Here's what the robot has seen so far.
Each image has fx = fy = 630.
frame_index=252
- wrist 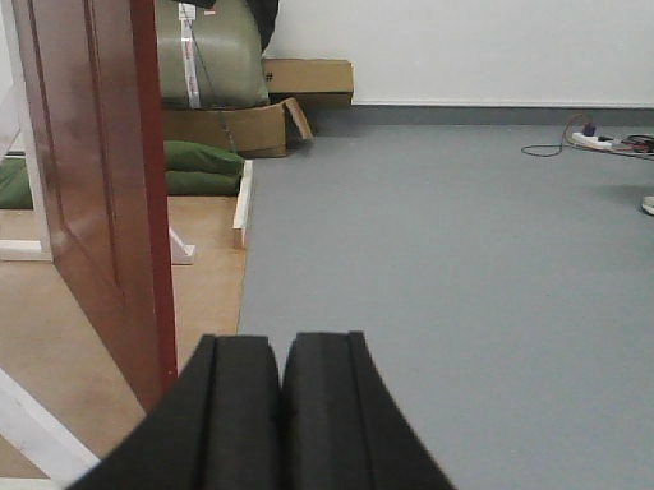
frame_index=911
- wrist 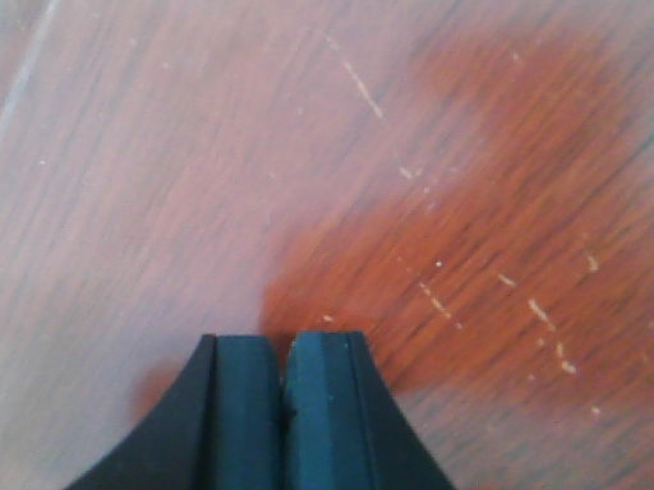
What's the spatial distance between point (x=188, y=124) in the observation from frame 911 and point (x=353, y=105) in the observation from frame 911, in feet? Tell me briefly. 0.1 ft
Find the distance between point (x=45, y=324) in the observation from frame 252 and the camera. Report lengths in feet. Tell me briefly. 5.5 ft, roughly.
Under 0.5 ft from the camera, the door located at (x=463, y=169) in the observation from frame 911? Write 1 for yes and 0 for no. 1
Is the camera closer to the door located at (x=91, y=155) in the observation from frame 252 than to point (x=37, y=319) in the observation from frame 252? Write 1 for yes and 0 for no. 1
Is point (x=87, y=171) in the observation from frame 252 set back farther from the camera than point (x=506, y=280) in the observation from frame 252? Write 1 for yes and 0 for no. 0
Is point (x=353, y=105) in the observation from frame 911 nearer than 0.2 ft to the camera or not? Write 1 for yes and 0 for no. 0
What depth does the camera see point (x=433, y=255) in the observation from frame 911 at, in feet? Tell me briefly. Maybe 0.4 ft.
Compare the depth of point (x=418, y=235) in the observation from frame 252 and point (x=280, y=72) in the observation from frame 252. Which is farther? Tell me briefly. Point (x=280, y=72) in the observation from frame 252 is deeper.
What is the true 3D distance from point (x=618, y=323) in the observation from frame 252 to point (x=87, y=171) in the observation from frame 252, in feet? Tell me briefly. Around 4.8 ft, point to point.
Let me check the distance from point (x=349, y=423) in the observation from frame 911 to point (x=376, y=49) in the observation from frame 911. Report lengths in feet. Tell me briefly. They're about 0.2 ft apart.
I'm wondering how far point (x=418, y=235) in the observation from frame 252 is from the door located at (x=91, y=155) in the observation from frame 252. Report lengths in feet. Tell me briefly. Estimated: 4.2 ft.
